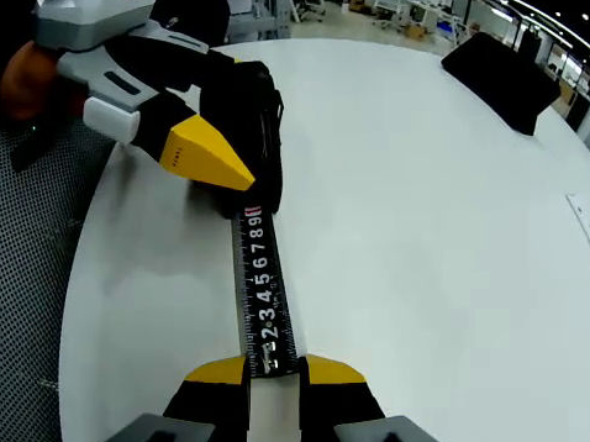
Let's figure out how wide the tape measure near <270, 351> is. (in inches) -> 1.0 inches
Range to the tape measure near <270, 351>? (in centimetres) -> 10.8 centimetres
